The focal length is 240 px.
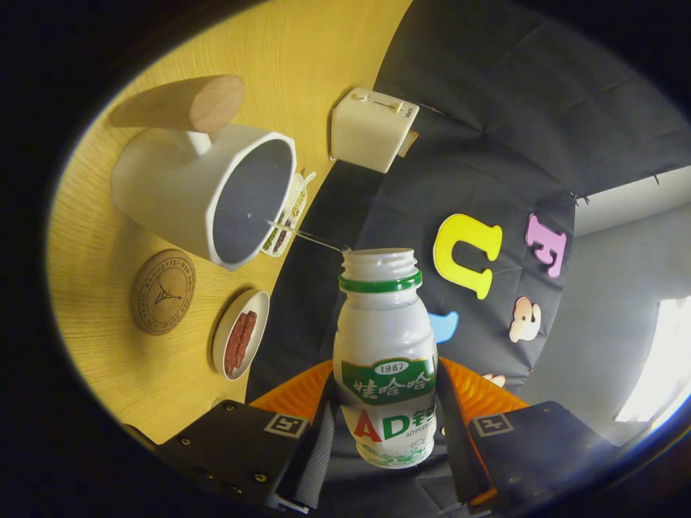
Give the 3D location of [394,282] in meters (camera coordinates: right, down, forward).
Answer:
(0.020, 0.011, 0.098)

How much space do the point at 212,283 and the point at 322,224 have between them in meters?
0.588

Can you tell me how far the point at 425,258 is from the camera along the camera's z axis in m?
0.858

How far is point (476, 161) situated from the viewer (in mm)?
931

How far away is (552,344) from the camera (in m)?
0.930

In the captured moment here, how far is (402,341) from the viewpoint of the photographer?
0.095m

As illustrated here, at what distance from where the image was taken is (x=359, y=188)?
87.0 cm

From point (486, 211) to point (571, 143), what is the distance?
2.265ft

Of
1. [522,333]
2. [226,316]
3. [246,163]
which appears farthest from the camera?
[522,333]

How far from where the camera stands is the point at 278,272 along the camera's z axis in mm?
685

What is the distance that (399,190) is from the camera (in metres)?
0.883

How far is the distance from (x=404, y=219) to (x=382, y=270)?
817 millimetres

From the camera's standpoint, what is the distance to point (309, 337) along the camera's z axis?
776 mm

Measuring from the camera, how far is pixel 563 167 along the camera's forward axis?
31.53 inches

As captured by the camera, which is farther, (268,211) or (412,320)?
(268,211)

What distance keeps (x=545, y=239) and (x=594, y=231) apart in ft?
3.360

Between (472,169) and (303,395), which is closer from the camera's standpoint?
(303,395)

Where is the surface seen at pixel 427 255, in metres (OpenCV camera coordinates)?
(0.312, -0.019, 0.861)

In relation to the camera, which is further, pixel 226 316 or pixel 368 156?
pixel 368 156

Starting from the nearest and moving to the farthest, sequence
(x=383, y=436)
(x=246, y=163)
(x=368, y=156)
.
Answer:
(x=383, y=436) → (x=246, y=163) → (x=368, y=156)

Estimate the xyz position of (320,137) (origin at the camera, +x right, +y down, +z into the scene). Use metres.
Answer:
(-0.073, -0.325, 0.488)

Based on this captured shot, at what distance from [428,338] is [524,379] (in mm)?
1313

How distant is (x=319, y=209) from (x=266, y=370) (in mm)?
700
